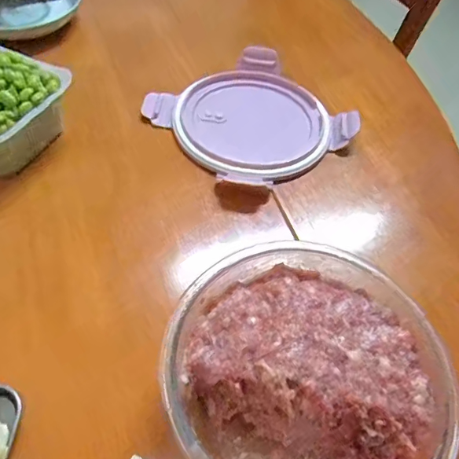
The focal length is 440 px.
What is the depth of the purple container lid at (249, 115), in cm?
45.7
